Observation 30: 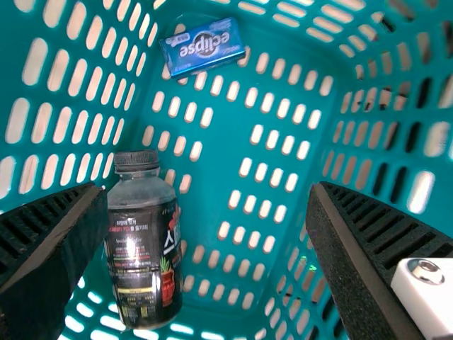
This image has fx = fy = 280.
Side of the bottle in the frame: left.
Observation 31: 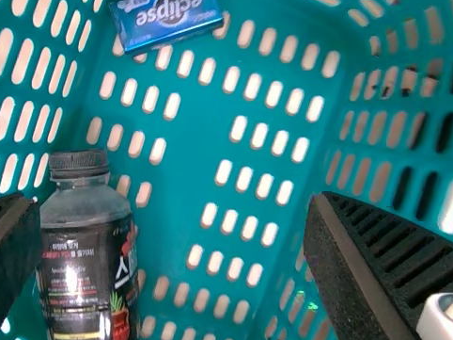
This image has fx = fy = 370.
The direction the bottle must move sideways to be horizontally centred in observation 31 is right.
